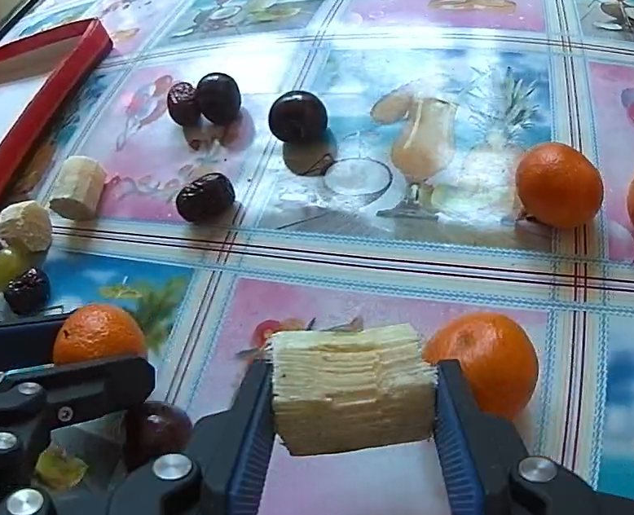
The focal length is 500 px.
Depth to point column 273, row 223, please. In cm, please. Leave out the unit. 21.6
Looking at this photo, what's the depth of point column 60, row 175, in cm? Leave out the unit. 23.9
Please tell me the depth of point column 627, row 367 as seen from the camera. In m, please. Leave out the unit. 0.142
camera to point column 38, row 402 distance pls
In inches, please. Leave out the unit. 4.5
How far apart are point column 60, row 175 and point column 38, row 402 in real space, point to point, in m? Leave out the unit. 0.160
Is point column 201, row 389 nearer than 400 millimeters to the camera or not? Yes
